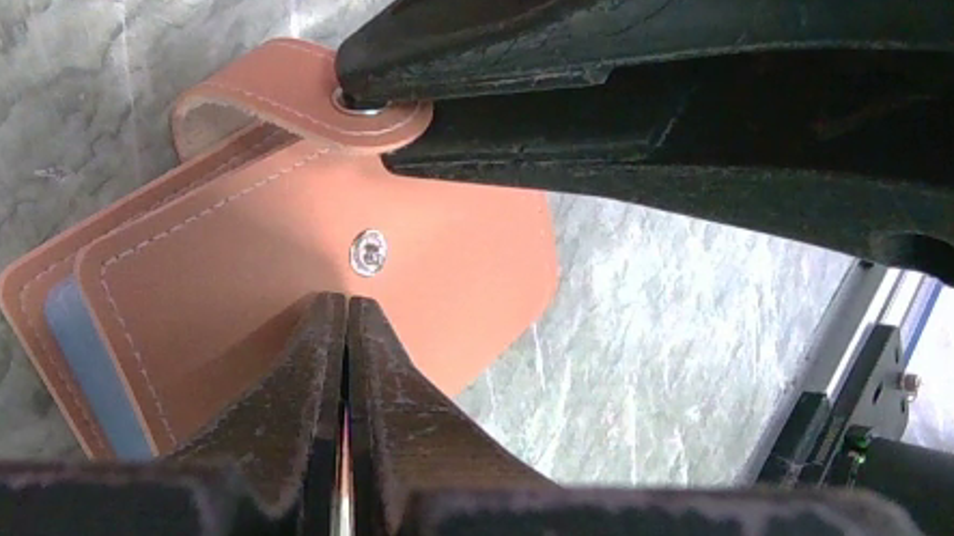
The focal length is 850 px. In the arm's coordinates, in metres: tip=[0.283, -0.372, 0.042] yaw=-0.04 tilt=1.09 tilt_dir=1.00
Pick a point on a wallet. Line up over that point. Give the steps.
Wallet: at (149, 313)
Spot straight below the gripper: (255, 301)
Offset right in the picture ≈ -0.038 m
Offset up in the picture ≈ 0.003 m
Picture right, in the arm's axes = (cos(yaw), sin(yaw)) = (cos(-0.04), sin(-0.04)) = (0.999, -0.040)
Picture up, in the arm's axes = (-sin(yaw), cos(yaw)) = (0.040, 0.999)
Move = offset right × picture right + offset up × picture up = -0.038 × (0.999, -0.040) + 0.003 × (0.040, 0.999) = (-0.038, 0.005) m
Goal = tip + move = (0.283, -0.372) + (-0.038, 0.005) = (0.245, -0.367) m
Distance to move = √((-0.038)² + 0.005²) = 0.038 m
Lined up before the move (within 0.02 m)? 0.038 ≥ 0.02, so no
